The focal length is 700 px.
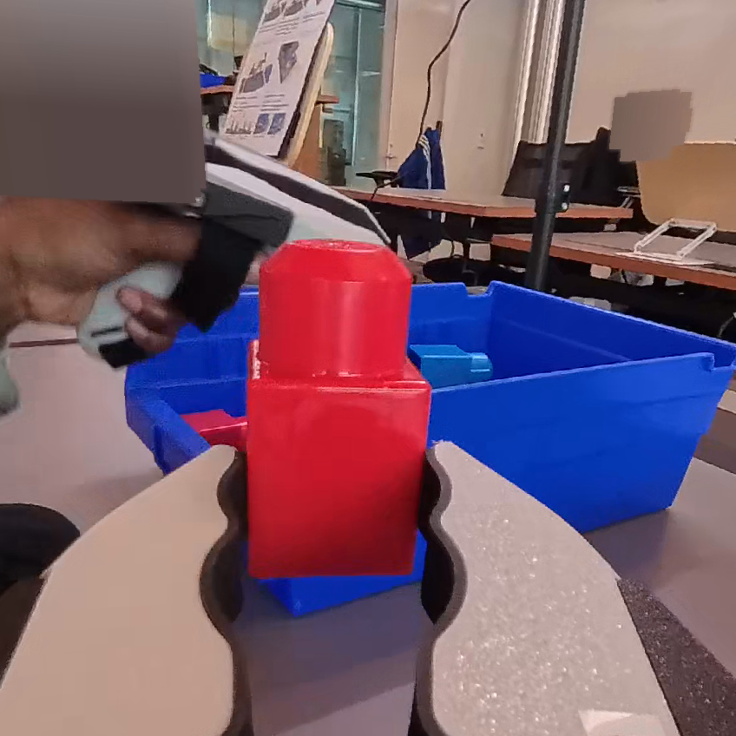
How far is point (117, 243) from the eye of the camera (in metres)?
0.288

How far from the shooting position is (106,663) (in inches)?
2.91

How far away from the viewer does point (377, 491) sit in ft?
0.400

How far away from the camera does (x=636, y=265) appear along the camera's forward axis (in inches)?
79.71

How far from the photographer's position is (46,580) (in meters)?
0.087

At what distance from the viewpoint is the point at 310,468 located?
0.119 metres

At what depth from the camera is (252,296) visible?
0.451 m

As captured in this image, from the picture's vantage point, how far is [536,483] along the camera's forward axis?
1.147 feet
